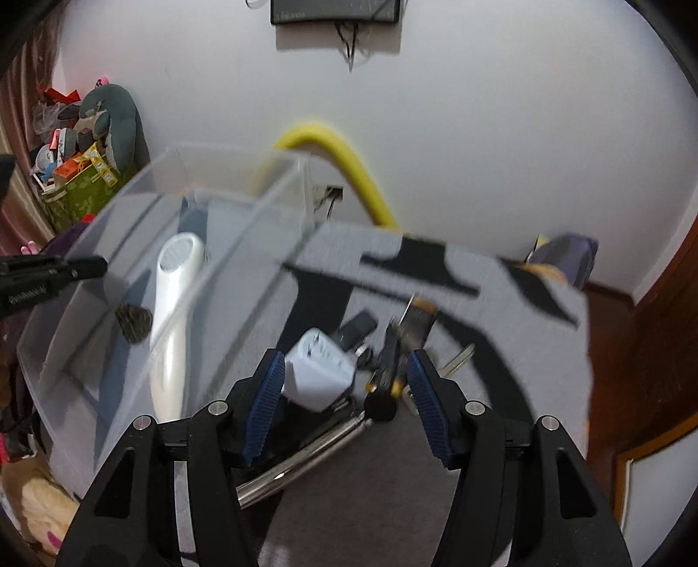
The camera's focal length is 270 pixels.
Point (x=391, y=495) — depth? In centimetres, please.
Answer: 12.8 cm
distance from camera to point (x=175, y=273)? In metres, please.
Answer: 0.168 m
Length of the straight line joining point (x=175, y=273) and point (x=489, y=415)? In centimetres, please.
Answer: 20.0 cm
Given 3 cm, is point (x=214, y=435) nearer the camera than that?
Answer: no
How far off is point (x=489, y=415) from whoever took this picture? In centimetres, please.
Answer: 6.9 cm
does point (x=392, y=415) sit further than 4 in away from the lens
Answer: yes
